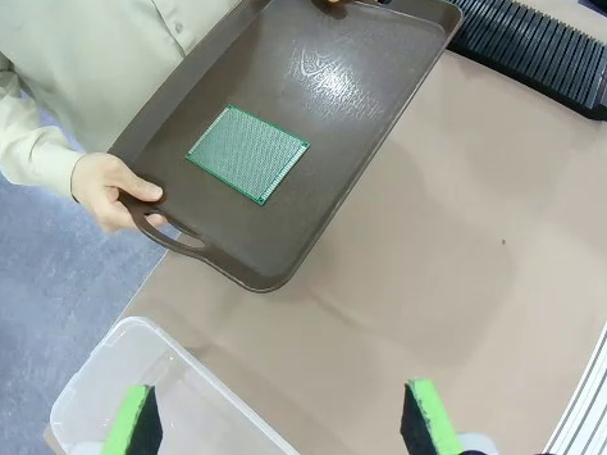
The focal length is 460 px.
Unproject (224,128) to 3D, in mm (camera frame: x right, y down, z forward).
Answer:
(-87, -111, 507)

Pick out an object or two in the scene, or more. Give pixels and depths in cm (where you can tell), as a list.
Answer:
- person [63, 27]: 45.4 cm
- clear tub [192, 451]
- tray [384, 77]: 48.9 cm

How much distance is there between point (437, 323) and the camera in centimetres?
56.6

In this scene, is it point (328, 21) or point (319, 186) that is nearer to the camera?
point (319, 186)

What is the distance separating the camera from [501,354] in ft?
1.762

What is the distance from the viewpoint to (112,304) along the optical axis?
1574mm

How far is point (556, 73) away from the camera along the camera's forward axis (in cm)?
66.1

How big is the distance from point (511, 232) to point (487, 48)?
327mm

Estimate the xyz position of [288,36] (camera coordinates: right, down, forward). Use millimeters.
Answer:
(-17, -240, 549)

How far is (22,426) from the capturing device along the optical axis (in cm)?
142.4

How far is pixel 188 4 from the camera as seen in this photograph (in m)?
0.544

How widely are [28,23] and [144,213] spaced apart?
0.265 m

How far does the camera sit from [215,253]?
1.449ft

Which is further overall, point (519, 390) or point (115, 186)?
point (519, 390)

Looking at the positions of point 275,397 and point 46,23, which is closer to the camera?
point 46,23

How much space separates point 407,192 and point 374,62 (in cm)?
20.8

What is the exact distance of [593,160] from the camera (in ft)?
2.011

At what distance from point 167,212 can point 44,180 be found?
0.159m
